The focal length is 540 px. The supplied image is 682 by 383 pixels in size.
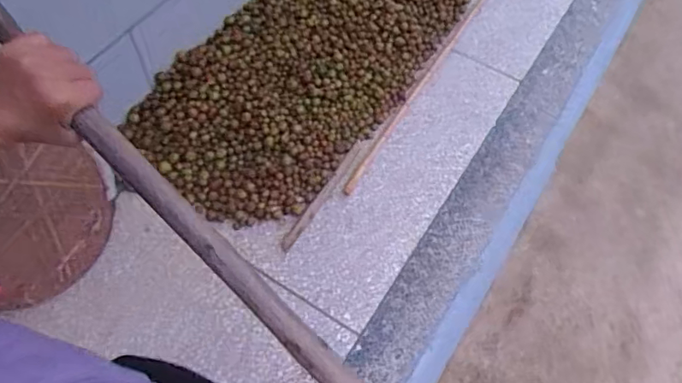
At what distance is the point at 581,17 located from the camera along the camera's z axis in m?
1.948

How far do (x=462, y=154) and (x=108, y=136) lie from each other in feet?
4.250

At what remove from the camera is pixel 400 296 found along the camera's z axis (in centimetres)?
140.0

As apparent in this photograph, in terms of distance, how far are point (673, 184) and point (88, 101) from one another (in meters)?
1.909

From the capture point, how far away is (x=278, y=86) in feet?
5.411

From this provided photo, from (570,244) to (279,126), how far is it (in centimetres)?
95.5

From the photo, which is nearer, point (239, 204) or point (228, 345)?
point (228, 345)

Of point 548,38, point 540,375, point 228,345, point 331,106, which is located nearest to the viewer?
point 228,345

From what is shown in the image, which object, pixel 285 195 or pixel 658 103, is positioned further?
pixel 658 103

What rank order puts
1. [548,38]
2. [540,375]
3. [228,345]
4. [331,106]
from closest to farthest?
[228,345], [540,375], [331,106], [548,38]

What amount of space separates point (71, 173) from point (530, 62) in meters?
1.434

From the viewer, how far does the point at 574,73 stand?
5.969 feet

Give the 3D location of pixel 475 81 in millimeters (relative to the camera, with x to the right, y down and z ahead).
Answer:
(436, -357, 1764)

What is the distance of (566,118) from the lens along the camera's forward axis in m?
1.826

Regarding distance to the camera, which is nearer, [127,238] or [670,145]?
[127,238]

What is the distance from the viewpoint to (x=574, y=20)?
1.921m

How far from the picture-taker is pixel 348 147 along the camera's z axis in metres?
1.603

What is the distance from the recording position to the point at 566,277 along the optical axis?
161.6cm

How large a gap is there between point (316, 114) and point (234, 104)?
0.247m

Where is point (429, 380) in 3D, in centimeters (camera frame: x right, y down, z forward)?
(23.4, 49.8, 141.9)

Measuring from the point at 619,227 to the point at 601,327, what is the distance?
34.3cm

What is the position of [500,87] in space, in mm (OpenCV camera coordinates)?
(515, -337, 1760)

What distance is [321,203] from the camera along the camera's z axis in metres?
1.504
